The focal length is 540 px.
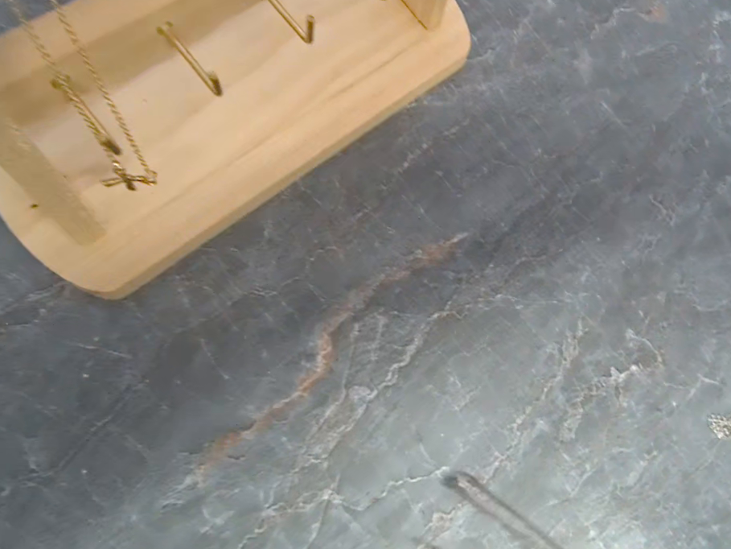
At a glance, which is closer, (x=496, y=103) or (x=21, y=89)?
(x=21, y=89)

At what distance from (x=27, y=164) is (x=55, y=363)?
91 mm

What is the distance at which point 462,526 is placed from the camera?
0.26 meters

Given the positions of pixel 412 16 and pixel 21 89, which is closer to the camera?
pixel 21 89

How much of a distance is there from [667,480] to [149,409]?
0.27 m

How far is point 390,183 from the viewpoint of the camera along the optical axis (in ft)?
1.03

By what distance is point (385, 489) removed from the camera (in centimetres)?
26.2

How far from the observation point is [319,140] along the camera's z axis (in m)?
0.30

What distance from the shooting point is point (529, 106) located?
0.34 m

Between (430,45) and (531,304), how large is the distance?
0.15 metres

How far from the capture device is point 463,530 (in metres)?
0.26

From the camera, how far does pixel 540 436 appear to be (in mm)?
274

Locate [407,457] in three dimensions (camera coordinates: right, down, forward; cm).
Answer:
(2.3, 8.7, 26.7)

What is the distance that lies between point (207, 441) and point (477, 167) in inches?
7.86

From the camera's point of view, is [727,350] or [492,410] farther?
[727,350]

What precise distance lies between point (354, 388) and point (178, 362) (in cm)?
8.2

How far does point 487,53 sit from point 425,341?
0.18m

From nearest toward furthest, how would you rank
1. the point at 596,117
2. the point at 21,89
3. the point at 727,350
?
the point at 21,89 → the point at 727,350 → the point at 596,117

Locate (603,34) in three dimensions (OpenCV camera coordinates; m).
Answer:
(0.163, -0.152, 0.359)

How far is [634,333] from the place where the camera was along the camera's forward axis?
0.971ft

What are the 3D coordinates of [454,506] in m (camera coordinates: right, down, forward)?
(0.046, 0.110, 0.261)

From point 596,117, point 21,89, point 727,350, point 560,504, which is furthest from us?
point 596,117

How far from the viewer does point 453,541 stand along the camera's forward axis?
0.840ft
